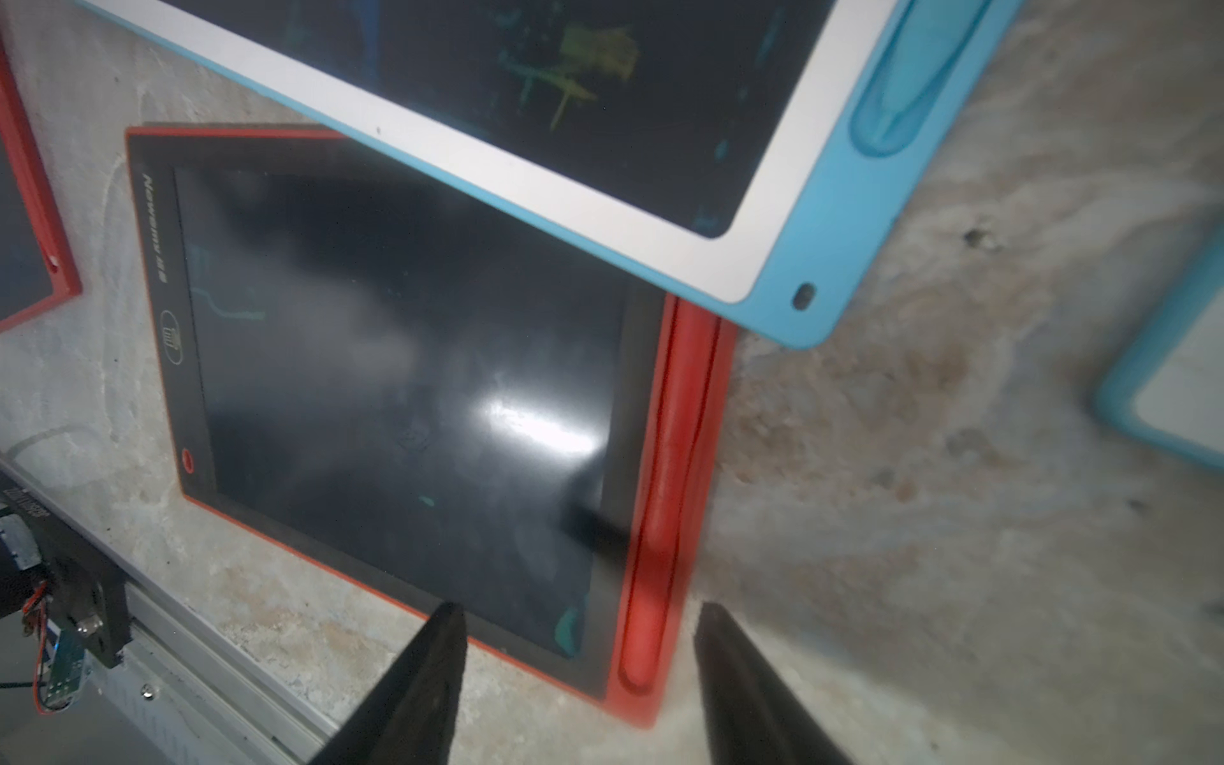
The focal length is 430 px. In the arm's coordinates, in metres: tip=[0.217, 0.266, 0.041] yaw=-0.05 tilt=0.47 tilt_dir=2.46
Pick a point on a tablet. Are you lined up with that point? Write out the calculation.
Tablet: pixel (444, 402)
Where the gripper would land: (623, 568)
Gap right in the image ~ -0.052 m
Gap up in the image ~ 0.038 m
Image right, in the arm's axes = (cos(yaw), sin(yaw)) = (cos(-0.05), sin(-0.05)) = (0.999, -0.050)
Image up, in the arm's axes = (-sin(yaw), cos(yaw)) = (0.050, 0.999)
Move = gap right * image right + gap up * image up = -0.052 * (0.999, -0.050) + 0.038 * (0.050, 0.999) = (-0.050, 0.041) m
Target = tip + move = (0.217, 0.266) + (-0.050, 0.041) = (0.167, 0.307) m
Distance to move = sqrt((-0.050)**2 + 0.041**2) = 0.065 m
Lined up (within 0.02 m)? 0.065 >= 0.02, so no
